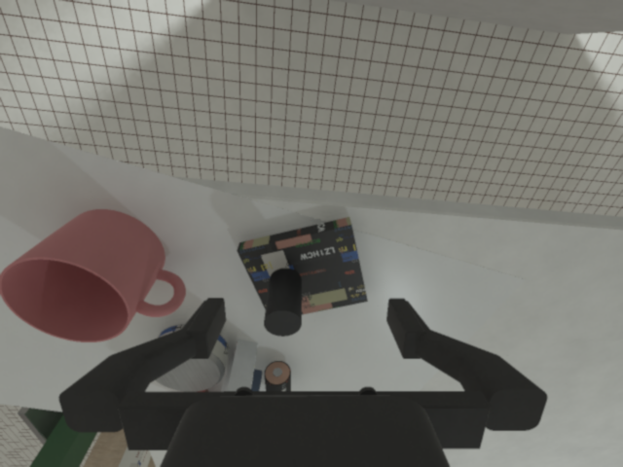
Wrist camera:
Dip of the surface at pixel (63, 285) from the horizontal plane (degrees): 89
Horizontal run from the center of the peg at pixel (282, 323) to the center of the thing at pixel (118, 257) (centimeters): 16.0
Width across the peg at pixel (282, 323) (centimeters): 3.1
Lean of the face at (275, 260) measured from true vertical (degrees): 90
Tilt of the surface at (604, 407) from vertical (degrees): 90
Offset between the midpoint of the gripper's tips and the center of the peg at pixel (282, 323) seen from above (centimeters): 8.4
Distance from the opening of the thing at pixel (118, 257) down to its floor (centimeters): 6.7
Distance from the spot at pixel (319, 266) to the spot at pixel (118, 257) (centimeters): 16.4
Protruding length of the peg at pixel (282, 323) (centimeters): 5.3
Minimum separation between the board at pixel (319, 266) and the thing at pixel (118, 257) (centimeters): 5.6
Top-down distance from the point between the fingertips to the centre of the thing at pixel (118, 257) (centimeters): 18.4
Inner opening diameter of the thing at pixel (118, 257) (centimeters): 8.4
